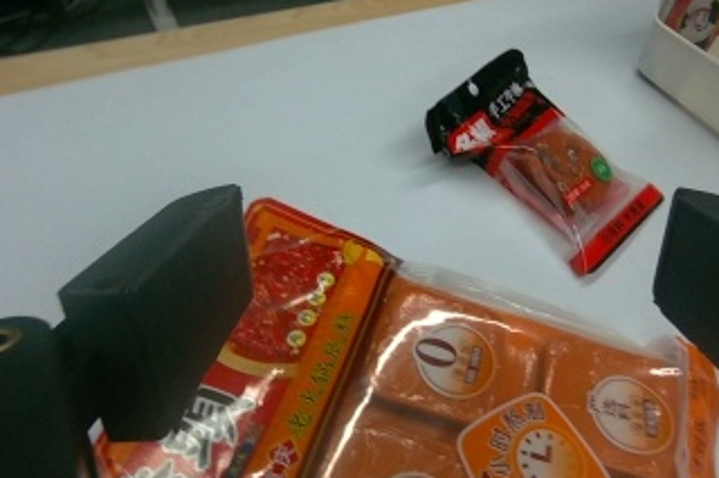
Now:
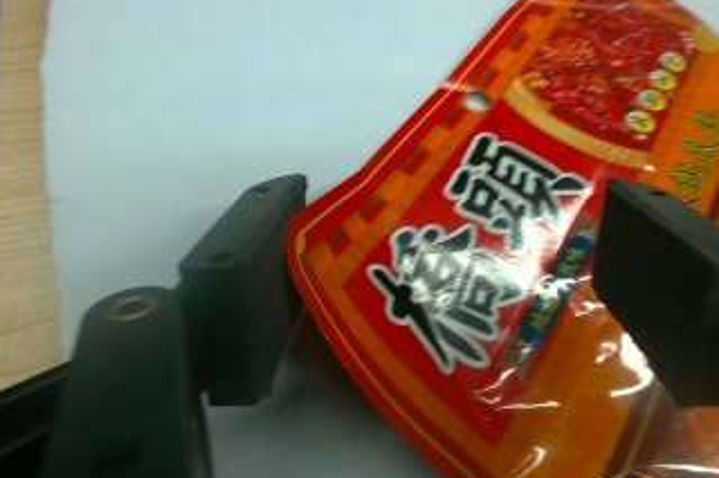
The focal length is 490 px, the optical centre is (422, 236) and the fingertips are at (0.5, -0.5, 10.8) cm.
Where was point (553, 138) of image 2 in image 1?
[234, 370]
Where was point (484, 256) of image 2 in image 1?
out of view
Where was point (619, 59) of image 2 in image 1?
[286, 291]
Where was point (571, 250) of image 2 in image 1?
[239, 455]
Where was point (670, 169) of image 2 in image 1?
[312, 371]
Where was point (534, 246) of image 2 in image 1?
[214, 460]
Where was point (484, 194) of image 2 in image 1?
[182, 430]
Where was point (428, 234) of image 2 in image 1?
[140, 475]
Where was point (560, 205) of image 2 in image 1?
[234, 423]
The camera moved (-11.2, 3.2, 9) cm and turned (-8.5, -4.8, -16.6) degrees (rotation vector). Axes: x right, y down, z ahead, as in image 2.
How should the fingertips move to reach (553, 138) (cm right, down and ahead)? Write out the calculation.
In image 1: (234, 370)
Lens distortion: small
Corrected for the turn = (234, 370) rotated by (8.5, 4.8, 16.6) degrees = (264, 243)
Shift in x = 264 − 553 = -289 px
Pixels from centre = 264 − 422 = -158 px
Depth = (focal length × move right − pixels from centre × move ahead) ÷ shift = (490 × (-11.2) − (-158) × 9) ÷ (-289) = (-5488 − (-1422)) ÷ (-289) = -4066 ÷ (-289) = 14.1 cm
Right of the camera = (x − centre x) × depth ÷ focal length = (553 − 422) × 14.1 ÷ 490 = 3.8 cm
Down from the camera = (y − centre y) × depth ÷ focal length = (138 − 236) × 14.1 ÷ 490 = -2.8 cm
From the fingertips = (right, down, depth) − fingertips = (3.8, -2.8, 14.1) − (0.5, -0.5, 10.8) = (3.3, -2.3, 3.3) cm
Between the fingers? no
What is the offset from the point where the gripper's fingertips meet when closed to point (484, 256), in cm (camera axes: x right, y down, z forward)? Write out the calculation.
In image 1: out of view, so can't triangulate
Depth ≈ 11.7 cm
Right of the camera = (x − centre x) × depth ÷ focal length = (484 − 422) × 11.7 ÷ 490 = 1.5 cm
Down from the camera = (y − centre y) × depth ÷ focal length = (256 − 236) × 11.7 ÷ 490 = 0.5 cm
From the fingertips = (right, down, depth) − fingertips = (1.5, 0.5, 11.7) − (0.5, -0.5, 10.8) = (1.0, 1.0, 0.9) cm
Between the fingers? maybe
